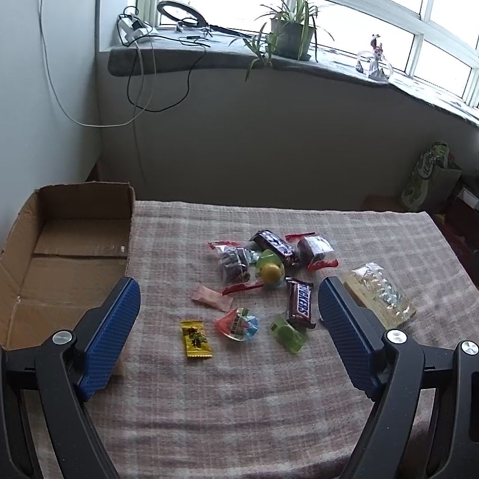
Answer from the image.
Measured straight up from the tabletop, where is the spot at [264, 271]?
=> 1.7cm.
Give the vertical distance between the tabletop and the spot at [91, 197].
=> 4.3cm.
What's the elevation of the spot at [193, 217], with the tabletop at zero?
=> 0.0cm.
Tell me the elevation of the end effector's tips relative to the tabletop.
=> 19.1cm.
